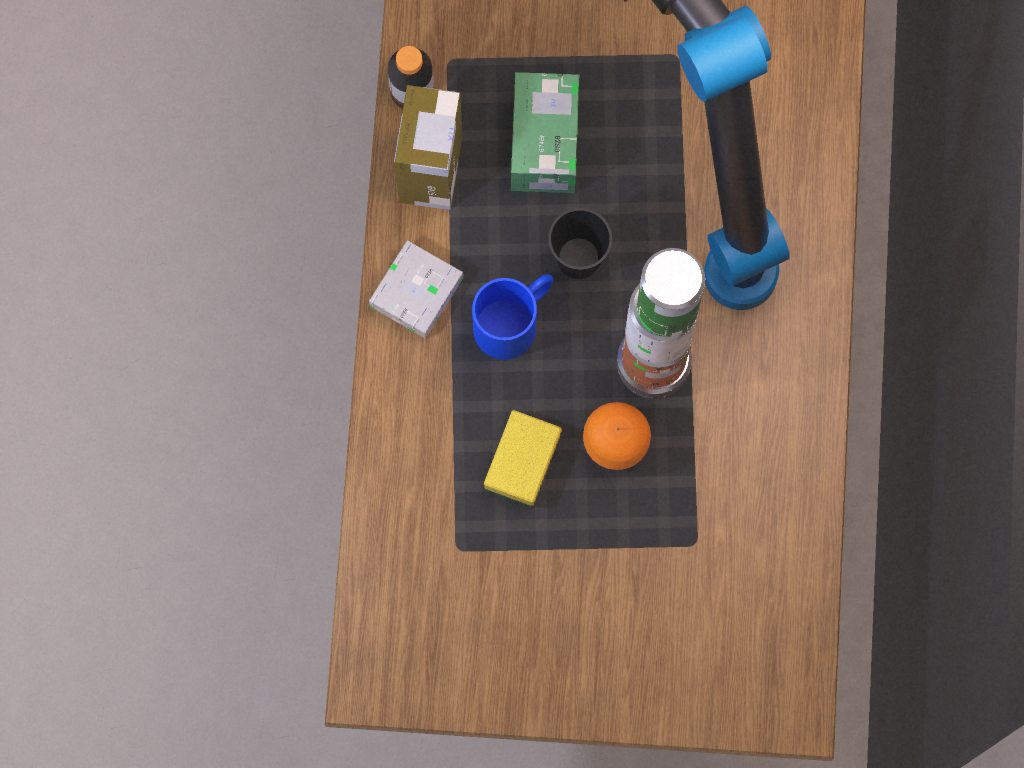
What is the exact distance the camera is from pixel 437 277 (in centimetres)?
336.1

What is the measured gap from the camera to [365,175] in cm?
407.8

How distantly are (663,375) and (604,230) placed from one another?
0.193 m

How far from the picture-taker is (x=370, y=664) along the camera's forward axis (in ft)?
10.777

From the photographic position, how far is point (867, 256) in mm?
4051

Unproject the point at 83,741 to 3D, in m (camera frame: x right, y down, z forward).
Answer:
(-0.574, 0.479, 3.895)

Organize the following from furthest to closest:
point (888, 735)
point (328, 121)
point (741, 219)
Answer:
1. point (328, 121)
2. point (888, 735)
3. point (741, 219)

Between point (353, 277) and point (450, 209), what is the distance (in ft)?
2.155

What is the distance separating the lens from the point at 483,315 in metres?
3.374

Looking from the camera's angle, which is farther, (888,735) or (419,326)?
(888,735)

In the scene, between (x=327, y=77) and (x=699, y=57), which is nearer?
(x=699, y=57)

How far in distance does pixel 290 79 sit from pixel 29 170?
388 millimetres

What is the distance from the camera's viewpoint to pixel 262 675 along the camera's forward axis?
12.848 feet

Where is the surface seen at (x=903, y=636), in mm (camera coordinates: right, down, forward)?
(483, 312, 3590)

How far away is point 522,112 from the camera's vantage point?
3.361 meters

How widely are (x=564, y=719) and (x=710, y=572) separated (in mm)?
236

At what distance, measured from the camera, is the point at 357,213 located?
406.5 cm
